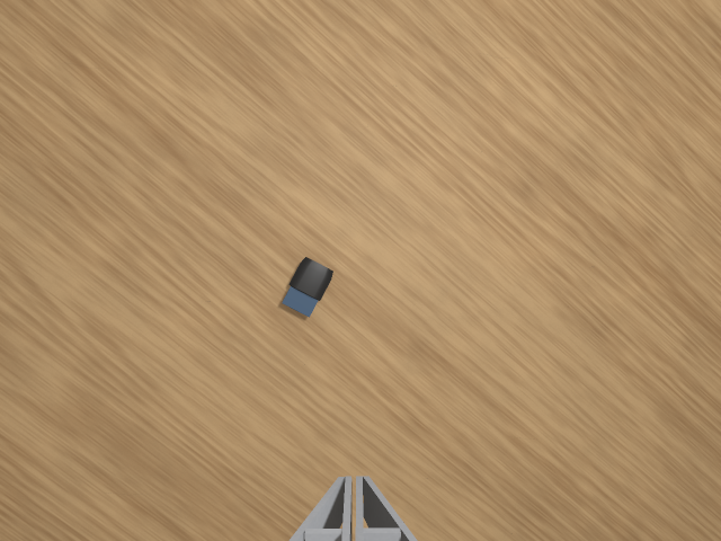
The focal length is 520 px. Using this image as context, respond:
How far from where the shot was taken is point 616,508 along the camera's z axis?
423mm

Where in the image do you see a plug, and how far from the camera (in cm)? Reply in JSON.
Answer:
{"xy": [308, 286], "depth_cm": 37.2}

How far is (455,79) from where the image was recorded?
15.81 inches

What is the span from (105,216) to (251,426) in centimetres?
18.2

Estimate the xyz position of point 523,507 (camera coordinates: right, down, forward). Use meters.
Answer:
(0.128, 0.187, 0.411)

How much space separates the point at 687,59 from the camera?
16.95 inches

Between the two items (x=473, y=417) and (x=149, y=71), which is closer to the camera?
(x=149, y=71)

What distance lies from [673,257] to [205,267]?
0.373 metres

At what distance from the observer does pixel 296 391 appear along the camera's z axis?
38.4 cm

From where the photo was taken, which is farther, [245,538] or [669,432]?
[669,432]

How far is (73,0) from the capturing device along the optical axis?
36.1cm

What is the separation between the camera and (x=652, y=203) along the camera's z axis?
426 mm

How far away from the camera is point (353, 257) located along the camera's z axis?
0.390 meters

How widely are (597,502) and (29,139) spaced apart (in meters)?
0.505

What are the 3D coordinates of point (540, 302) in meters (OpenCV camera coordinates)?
(0.142, 0.025, 0.412)

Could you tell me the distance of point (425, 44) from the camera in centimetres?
39.8

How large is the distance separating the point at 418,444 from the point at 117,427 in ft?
0.717

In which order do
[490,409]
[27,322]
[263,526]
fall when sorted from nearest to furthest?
[27,322]
[263,526]
[490,409]
